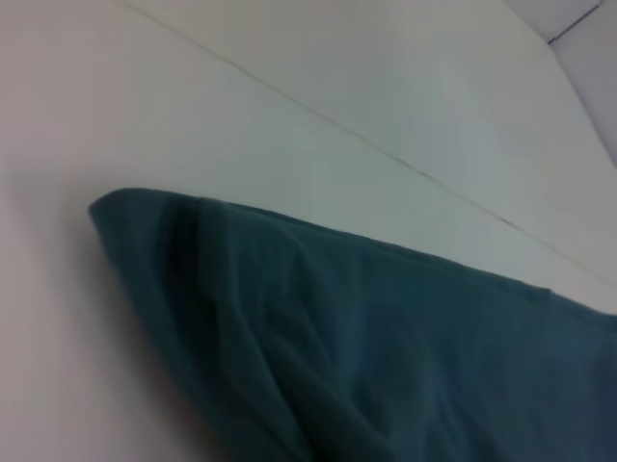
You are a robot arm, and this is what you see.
1. How much distance separates the camera from the surface at x=598, y=303 in cm?
54.5 centimetres
2. How far does the camera sit from the surface at x=196, y=397 in cm?
20.4 centimetres
3. What's the depth of the surface at x=600, y=94 in this frame in cm?
98.8 centimetres
4. Tell me the distance from the viewpoint to the surface at x=523, y=55. I need it in cm.
87.9 centimetres
5. Give me the depth of the surface at x=25, y=295. I need it in cm.
18.2 centimetres
